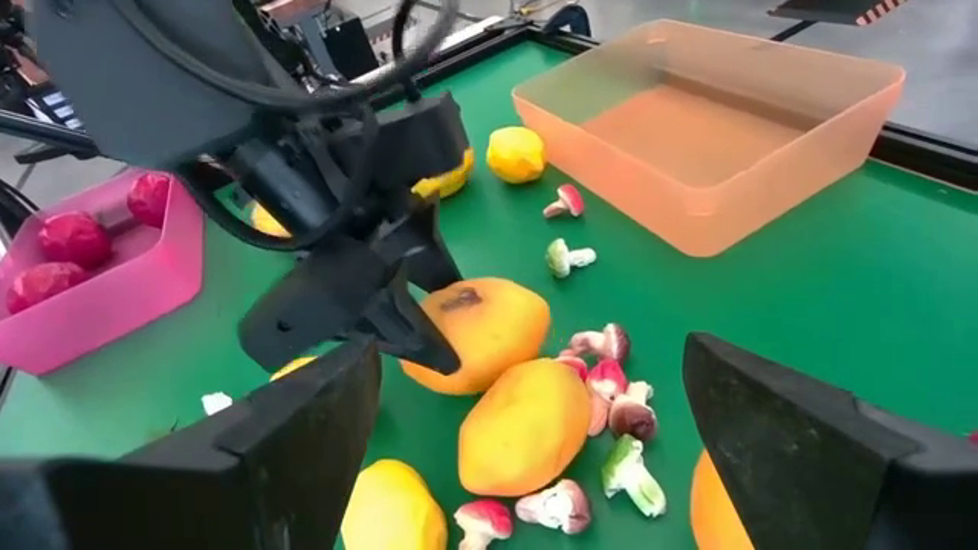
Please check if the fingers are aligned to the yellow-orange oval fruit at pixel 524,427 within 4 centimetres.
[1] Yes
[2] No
[2]
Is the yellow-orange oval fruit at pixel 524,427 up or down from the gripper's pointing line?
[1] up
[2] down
[2]
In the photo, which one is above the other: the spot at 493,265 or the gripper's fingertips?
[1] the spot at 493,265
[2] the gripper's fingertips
[1]
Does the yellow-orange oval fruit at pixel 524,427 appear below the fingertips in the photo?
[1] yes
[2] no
[1]
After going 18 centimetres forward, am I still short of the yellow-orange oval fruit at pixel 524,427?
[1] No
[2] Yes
[1]
